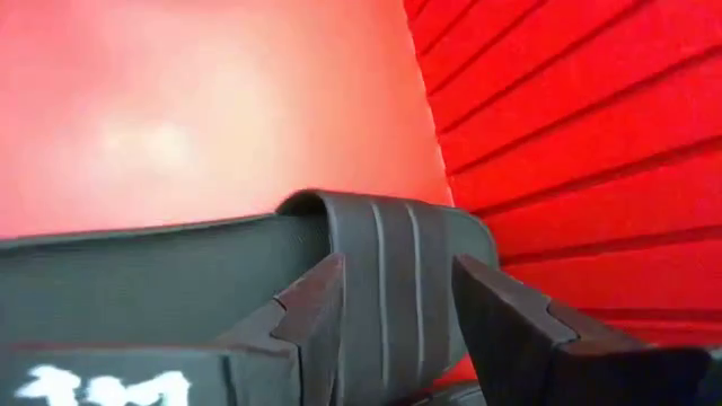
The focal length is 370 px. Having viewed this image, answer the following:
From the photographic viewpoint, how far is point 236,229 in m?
0.177

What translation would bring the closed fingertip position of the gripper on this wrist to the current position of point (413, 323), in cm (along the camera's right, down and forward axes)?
(1.5, 4.1, 7.5)

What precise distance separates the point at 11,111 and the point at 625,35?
0.270m

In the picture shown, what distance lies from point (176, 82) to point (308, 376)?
182mm

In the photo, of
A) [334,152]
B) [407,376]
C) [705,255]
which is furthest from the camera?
[334,152]

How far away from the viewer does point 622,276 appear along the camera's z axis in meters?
0.170

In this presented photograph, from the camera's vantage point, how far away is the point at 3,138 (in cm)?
15.1

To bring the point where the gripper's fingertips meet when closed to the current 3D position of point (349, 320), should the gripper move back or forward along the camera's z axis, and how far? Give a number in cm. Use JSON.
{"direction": "forward", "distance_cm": 5.4}

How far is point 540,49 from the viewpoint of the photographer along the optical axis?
0.198 metres

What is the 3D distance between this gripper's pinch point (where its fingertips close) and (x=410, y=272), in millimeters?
82

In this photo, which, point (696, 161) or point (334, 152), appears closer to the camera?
point (696, 161)

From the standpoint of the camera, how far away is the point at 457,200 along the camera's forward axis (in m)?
0.262

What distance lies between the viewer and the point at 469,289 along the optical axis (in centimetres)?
9.0

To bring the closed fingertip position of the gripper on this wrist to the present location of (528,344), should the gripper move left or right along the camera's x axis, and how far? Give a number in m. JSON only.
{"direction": "right", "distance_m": 0.019}

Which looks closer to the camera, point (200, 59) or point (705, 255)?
point (705, 255)

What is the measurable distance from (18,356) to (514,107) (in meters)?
0.231

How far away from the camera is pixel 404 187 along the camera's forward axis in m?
0.247

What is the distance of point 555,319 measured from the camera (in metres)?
0.065

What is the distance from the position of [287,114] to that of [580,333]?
0.636 ft

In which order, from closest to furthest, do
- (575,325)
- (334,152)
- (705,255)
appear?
(575,325) → (705,255) → (334,152)

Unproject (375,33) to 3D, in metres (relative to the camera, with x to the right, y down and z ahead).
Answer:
(0.009, -0.126, 0.267)

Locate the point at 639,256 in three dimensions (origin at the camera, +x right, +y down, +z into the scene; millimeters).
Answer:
(124, 23, 163)

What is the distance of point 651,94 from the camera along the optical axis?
0.510ft

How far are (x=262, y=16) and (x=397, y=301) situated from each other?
7.41 inches

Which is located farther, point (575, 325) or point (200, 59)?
point (200, 59)

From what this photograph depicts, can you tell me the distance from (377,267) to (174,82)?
143mm

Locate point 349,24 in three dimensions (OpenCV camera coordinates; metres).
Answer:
(-0.010, -0.129, 0.258)
